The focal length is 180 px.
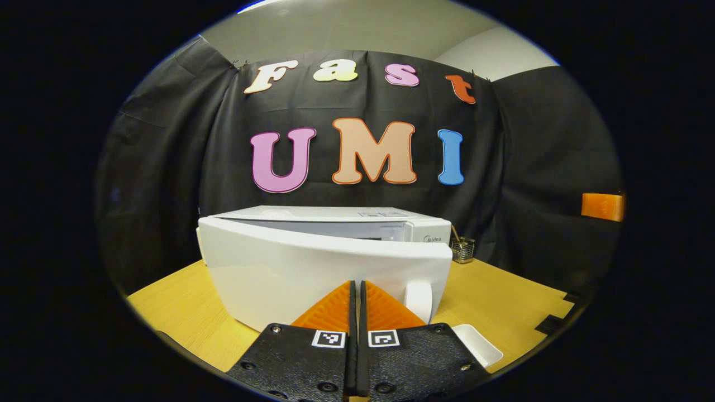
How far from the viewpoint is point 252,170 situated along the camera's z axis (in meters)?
0.67

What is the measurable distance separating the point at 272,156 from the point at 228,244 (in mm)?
600

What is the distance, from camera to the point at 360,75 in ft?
2.18

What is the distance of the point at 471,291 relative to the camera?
1.204 feet

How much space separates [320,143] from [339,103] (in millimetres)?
238

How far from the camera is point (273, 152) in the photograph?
25.84 inches

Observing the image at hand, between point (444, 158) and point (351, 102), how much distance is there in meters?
0.50

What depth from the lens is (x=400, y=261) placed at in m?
0.14

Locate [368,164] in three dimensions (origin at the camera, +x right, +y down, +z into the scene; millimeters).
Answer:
(46, -168, 665)

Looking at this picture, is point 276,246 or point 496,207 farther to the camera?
point 496,207

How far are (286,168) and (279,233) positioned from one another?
0.57 metres

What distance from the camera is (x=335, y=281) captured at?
0.482ft

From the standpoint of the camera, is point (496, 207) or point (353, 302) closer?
point (353, 302)

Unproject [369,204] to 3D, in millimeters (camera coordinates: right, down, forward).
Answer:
(51, 4, 690)

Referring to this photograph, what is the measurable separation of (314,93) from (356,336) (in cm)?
90.7

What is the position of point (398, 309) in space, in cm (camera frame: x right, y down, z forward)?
(2.9, 8.1, 9.9)

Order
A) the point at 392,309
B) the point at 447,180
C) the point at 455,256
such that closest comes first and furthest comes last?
the point at 392,309
the point at 455,256
the point at 447,180

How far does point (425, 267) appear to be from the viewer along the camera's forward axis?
138 millimetres

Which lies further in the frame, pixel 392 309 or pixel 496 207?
pixel 496 207

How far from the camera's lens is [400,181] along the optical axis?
27.27 inches

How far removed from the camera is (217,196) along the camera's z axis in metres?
0.65

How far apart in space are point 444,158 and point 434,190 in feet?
0.56

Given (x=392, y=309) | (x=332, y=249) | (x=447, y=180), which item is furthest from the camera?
(x=447, y=180)
